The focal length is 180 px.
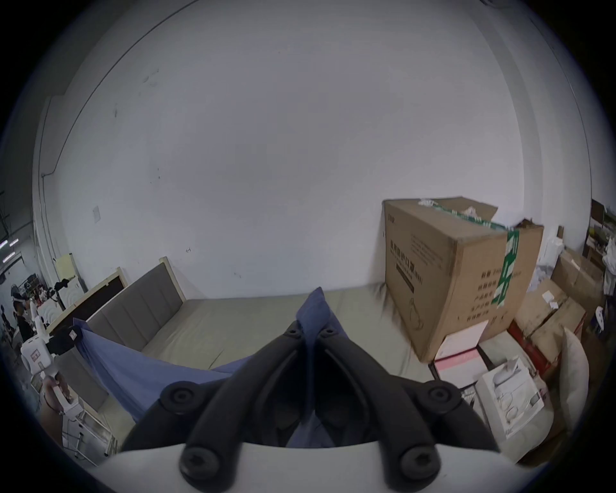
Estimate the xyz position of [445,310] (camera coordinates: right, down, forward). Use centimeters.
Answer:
(40.2, 18.5, 41.3)

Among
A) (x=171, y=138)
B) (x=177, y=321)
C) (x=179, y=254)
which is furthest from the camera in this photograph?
(x=179, y=254)

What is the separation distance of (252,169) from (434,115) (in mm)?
1072

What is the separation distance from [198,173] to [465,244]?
49.19 inches

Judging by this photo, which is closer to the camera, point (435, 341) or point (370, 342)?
point (435, 341)

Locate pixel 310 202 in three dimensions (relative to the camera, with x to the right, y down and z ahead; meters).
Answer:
(0.013, -0.233, 0.932)

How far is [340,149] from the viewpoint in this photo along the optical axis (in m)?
0.823

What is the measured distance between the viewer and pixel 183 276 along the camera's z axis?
1.163 meters

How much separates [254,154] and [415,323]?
1.090 m

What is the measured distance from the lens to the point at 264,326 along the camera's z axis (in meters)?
0.874

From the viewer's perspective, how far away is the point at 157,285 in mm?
972

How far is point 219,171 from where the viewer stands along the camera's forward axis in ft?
2.919

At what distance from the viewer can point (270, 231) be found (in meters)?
1.000

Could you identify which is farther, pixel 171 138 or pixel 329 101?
pixel 171 138

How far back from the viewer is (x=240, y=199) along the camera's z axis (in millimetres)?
944

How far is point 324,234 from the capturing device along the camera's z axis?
0.991m

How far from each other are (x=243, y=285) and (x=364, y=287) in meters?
0.776

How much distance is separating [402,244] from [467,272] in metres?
0.368

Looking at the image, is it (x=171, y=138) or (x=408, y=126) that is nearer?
(x=408, y=126)

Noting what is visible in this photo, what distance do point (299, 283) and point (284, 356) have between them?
1.051 metres

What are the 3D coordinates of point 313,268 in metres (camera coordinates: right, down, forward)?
(0.033, 0.128, 1.065)

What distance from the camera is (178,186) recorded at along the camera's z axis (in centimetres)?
92.6

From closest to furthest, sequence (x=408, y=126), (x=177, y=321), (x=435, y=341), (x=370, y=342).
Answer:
(x=435, y=341) < (x=370, y=342) < (x=408, y=126) < (x=177, y=321)
